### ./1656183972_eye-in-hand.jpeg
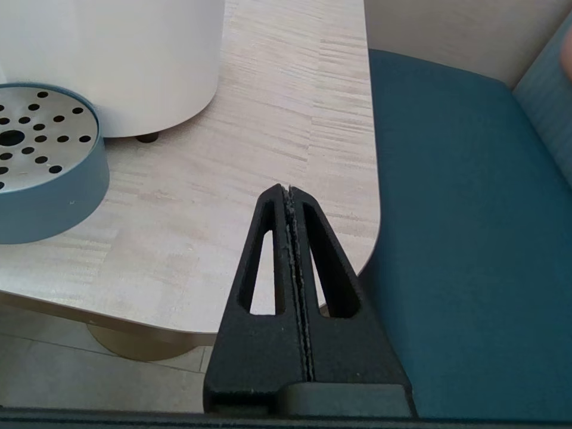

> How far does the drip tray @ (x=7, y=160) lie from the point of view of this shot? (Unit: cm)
I'd estimate 23.7 centimetres.
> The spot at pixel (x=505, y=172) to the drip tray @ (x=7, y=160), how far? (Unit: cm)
Approximately 98.1 centimetres.
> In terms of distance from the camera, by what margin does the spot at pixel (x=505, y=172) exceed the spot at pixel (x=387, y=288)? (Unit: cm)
That's about 27.4 centimetres.
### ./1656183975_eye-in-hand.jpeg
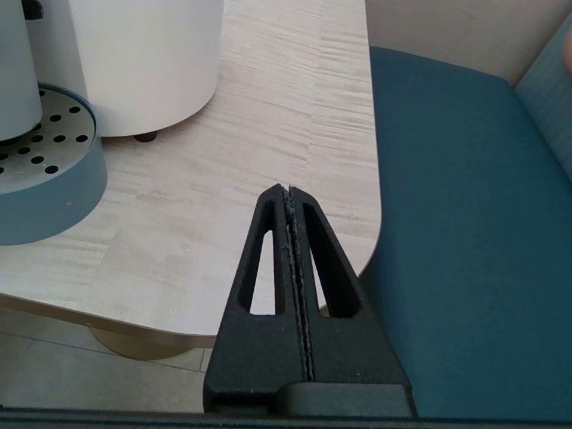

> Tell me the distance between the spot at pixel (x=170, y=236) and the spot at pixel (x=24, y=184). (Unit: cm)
I'd say 10.0 centimetres.
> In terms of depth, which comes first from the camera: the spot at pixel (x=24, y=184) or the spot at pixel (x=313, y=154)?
The spot at pixel (x=24, y=184) is closer.
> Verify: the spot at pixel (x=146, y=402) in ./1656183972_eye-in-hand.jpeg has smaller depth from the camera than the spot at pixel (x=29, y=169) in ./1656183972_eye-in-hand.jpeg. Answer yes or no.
No.
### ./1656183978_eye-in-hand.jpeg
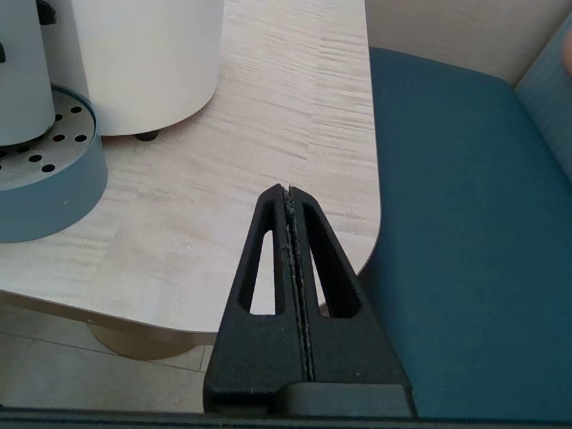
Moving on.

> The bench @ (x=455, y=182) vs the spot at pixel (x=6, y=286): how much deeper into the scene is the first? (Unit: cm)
It's 64.5 centimetres deeper.
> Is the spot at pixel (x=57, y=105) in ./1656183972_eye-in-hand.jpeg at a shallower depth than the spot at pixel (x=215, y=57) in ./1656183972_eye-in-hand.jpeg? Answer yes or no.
Yes.
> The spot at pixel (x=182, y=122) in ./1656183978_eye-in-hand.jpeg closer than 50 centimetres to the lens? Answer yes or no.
Yes.
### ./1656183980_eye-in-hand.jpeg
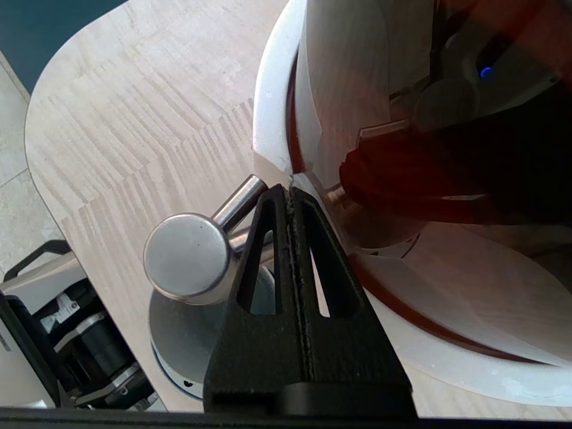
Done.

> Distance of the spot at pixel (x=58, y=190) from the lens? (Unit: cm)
It's about 38.2 centimetres away.
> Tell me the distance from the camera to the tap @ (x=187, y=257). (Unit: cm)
Looks like 10.4 centimetres.
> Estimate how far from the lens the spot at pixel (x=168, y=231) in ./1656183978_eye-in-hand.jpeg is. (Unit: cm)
I'd say 28.4 centimetres.
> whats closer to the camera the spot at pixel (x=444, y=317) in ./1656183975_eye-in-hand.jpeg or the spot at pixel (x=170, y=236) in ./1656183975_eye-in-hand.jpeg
That would be the spot at pixel (x=170, y=236) in ./1656183975_eye-in-hand.jpeg.
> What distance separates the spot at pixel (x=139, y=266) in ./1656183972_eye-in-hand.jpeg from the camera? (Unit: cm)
26.3 centimetres.
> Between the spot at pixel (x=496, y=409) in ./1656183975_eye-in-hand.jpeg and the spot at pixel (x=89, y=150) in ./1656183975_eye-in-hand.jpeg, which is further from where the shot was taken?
The spot at pixel (x=496, y=409) in ./1656183975_eye-in-hand.jpeg is further away.
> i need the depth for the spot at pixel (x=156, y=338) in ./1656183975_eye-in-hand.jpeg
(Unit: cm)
Approximately 24.2 centimetres.
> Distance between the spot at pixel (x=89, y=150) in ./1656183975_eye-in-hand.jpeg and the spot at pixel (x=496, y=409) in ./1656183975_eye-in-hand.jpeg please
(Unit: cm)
I get 61.5 centimetres.
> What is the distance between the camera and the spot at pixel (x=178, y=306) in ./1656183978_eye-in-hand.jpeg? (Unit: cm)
The camera is 24.9 centimetres from the spot at pixel (x=178, y=306) in ./1656183978_eye-in-hand.jpeg.
